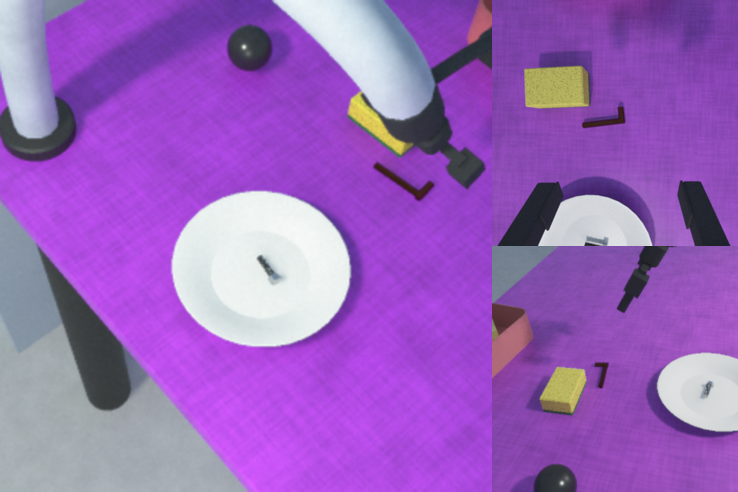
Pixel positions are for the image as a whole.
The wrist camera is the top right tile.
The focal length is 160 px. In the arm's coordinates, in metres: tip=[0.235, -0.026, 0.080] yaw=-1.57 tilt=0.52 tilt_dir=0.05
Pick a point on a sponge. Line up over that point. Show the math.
Sponge: at (557, 87)
Going straight down, the gripper lands at: (631, 149)
Gap right in the picture ~ -0.105 m
Gap up in the picture ~ 0.098 m
Picture right, in the arm's axes = (cos(yaw), sin(yaw)) = (cos(-1.57), sin(-1.57)) = (0.001, -1.000)
Picture up, in the arm's axes = (-sin(yaw), cos(yaw)) = (1.000, 0.001)
Move = gap right * picture right + gap up * picture up = -0.105 * (0.001, -1.000) + 0.098 * (1.000, 0.001) = (0.098, 0.105) m
Goal = tip + move = (0.235, -0.026) + (0.098, 0.105) = (0.333, 0.079) m
Distance to move = sqrt(0.098**2 + 0.105**2) = 0.144 m
Lined up before moving (within 0.02 m)? 0.144 >= 0.02, so no
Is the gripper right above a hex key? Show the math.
Hex key: at (607, 121)
Going straight down, the gripper lands at: (631, 149)
Gap right in the picture ~ -0.038 m
Gap up in the picture ~ 0.047 m
Picture right, in the arm's axes = (cos(yaw), sin(yaw)) = (cos(-1.57), sin(-1.57)) = (0.001, -1.000)
Picture up, in the arm's axes = (-sin(yaw), cos(yaw)) = (1.000, 0.001)
Move = gap right * picture right + gap up * picture up = -0.038 * (0.001, -1.000) + 0.047 * (1.000, 0.001) = (0.047, 0.038) m
Goal = tip + move = (0.235, -0.026) + (0.047, 0.038) = (0.282, 0.012) m
Distance to move = sqrt(0.047**2 + 0.038**2) = 0.060 m
Lined up (within 0.02 m)? 0.060 >= 0.02, so no
